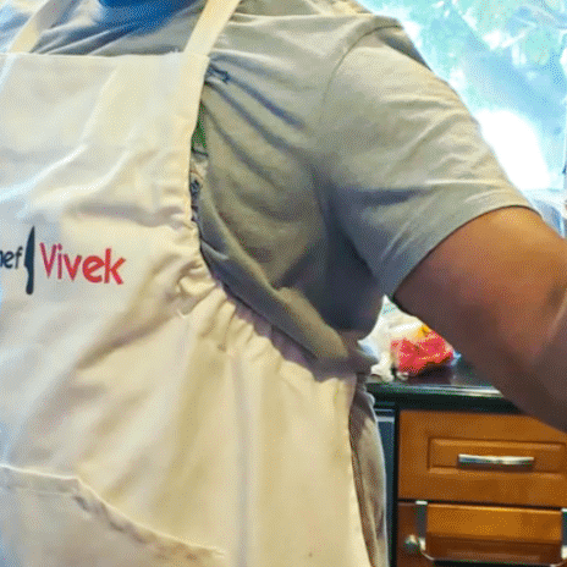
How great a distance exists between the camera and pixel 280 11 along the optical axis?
755 mm

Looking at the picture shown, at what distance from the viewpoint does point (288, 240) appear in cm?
69

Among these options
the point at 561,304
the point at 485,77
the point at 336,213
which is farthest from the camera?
the point at 485,77

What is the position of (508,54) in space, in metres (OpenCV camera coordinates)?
(0.50, -0.50, 1.99)

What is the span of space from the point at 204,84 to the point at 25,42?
29 centimetres

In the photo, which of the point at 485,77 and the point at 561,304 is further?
the point at 485,77

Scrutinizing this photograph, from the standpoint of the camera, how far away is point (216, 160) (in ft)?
2.32

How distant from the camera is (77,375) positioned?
749mm

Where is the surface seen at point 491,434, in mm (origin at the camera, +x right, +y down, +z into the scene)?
(325, 230, 1505)

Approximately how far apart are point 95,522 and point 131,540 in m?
0.03

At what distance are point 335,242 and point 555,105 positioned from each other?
148 centimetres

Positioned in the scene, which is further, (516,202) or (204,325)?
(204,325)

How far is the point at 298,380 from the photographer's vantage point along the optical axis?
2.47 ft

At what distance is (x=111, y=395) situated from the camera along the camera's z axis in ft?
2.44

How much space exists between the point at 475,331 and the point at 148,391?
280 millimetres

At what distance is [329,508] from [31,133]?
40 cm

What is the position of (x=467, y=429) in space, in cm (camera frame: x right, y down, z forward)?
(29, 22, 150)

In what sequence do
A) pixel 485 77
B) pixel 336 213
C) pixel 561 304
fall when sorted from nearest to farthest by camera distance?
pixel 561 304 < pixel 336 213 < pixel 485 77

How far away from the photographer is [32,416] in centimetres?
78

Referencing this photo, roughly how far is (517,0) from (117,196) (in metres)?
1.49

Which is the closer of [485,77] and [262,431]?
[262,431]

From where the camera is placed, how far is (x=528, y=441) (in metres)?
1.51

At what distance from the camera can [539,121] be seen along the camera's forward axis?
2030mm
